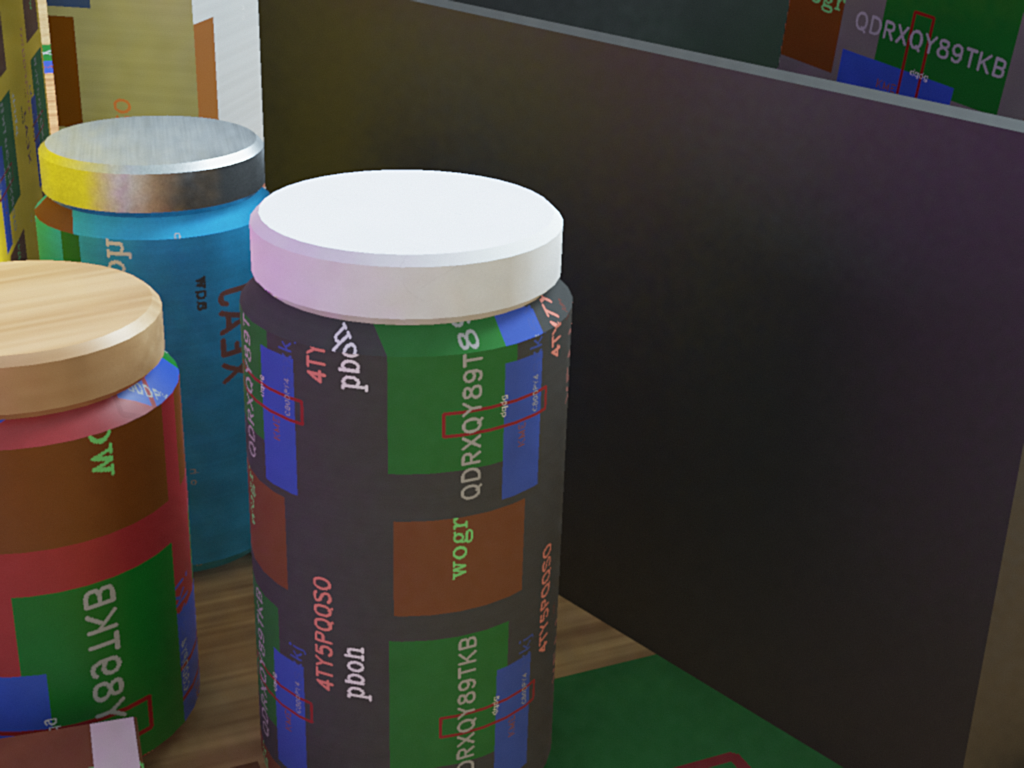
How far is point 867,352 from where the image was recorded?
0.334 meters

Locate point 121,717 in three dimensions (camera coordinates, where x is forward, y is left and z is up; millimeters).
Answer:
(350, 95, -81)

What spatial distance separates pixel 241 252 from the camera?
1.370 ft

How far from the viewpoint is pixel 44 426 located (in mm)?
316

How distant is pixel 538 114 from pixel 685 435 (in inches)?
3.84

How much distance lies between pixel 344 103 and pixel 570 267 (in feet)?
0.366

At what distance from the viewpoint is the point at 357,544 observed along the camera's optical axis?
30.8 centimetres

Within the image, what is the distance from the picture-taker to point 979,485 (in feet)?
1.049

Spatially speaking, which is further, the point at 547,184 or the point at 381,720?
the point at 547,184

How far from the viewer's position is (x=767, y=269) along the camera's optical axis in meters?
0.351

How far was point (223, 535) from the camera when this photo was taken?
1.461 ft

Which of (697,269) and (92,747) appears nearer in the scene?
(92,747)

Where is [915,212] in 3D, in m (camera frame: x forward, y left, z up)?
(0.315, -0.088, 0.038)

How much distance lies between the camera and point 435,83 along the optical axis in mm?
430

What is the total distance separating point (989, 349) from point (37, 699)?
0.230 metres

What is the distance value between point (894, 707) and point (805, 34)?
28.7 cm

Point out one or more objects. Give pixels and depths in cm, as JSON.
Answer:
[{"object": "jar", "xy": [405, 469], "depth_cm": 30.0}]

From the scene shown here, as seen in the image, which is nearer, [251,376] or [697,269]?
[251,376]
